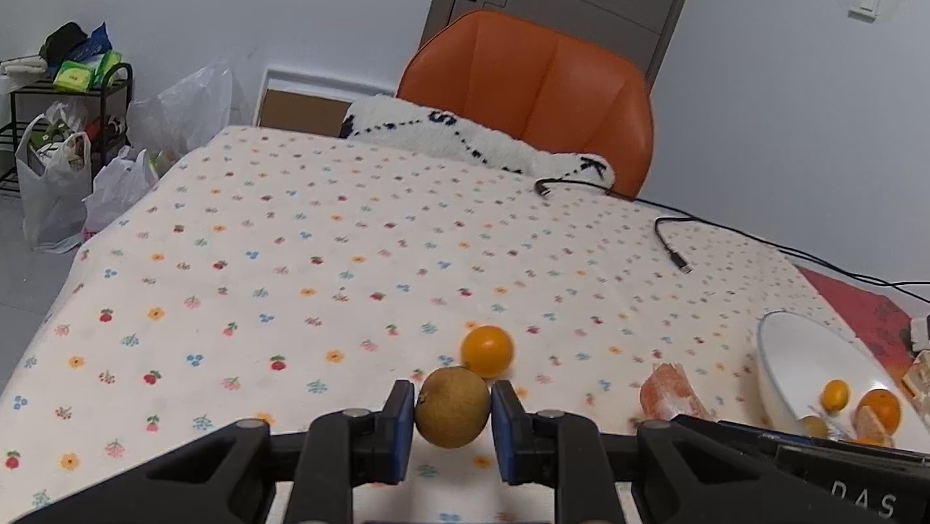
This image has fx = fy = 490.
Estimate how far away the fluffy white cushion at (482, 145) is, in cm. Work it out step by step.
True size ≈ 48.1 cm
Edges: (346, 112), (615, 177)
Apparent size = √((615 − 346)² + (177 − 112)²) = 277 px
Depth = focal length × true size ÷ apparent size = 490 × 48.1 ÷ 277 = 85.1 cm
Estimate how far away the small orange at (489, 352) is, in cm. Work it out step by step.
True size ≈ 2.5 cm
Edges: (465, 337), (510, 365)
Apparent size = √((510 − 465)² + (365 − 337)²) = 53 px
Depth = focal length × true size ÷ apparent size = 490 × 2.5 ÷ 53 = 23.1 cm
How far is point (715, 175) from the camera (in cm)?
133.4
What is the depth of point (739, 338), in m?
0.342
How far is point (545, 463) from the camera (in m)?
0.103
